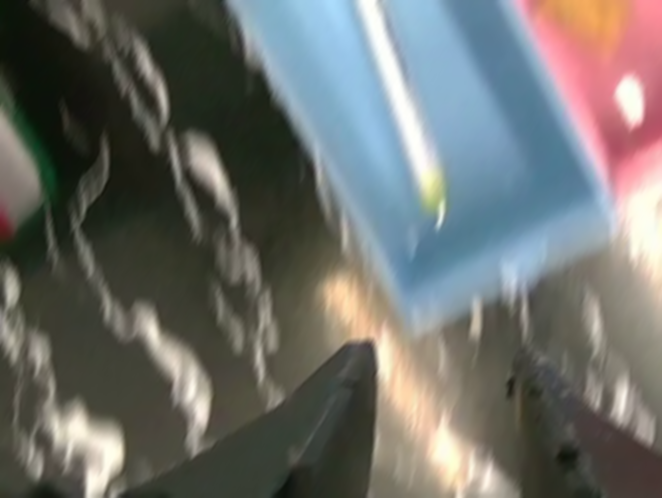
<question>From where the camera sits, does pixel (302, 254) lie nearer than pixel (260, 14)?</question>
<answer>No.</answer>
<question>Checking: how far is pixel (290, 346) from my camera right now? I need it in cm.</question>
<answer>32.5 centimeters.</answer>
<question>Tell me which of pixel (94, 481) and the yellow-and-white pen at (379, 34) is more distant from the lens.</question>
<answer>Pixel (94, 481).</answer>
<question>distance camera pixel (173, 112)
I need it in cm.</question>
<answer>31.7 centimeters.</answer>
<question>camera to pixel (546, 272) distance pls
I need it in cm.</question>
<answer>30.3 centimeters.</answer>
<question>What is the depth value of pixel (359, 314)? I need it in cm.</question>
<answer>31.8 centimeters.</answer>
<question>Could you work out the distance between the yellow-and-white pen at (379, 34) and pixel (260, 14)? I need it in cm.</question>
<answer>6.1 centimeters.</answer>
